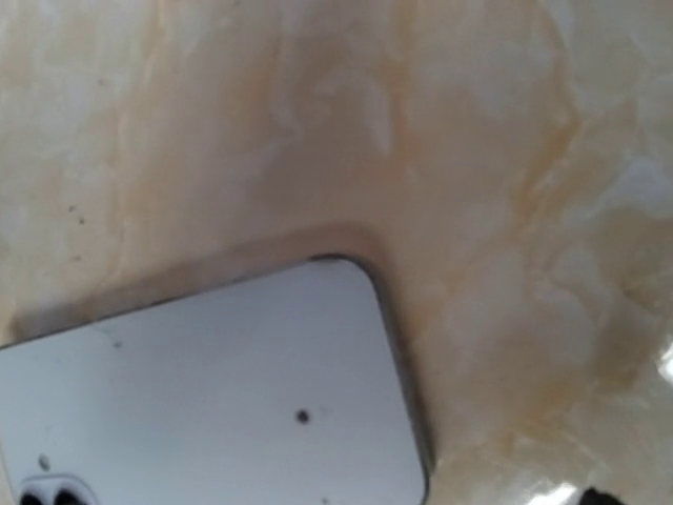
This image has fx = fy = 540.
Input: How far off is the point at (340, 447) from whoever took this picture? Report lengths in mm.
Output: 129 millimetres
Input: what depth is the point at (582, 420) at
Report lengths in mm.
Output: 120 millimetres
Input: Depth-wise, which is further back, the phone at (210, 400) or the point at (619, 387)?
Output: The phone at (210, 400)
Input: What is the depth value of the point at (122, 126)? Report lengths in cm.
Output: 15.7 centimetres
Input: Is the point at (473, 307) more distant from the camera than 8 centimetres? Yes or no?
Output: Yes
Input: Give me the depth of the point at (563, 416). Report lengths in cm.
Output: 12.1 centimetres
